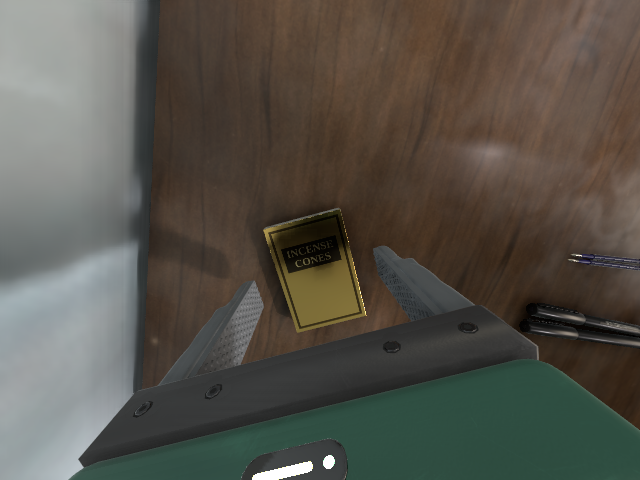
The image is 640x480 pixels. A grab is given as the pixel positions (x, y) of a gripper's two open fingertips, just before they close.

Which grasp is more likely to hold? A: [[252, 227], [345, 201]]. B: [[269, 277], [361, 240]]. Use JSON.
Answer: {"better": "B", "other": "off_balance"}

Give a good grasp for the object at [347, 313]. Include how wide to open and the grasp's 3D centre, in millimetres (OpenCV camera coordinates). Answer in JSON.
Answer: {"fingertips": [[271, 280], [363, 256]], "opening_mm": 84, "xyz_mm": [-2, 25, 205]}

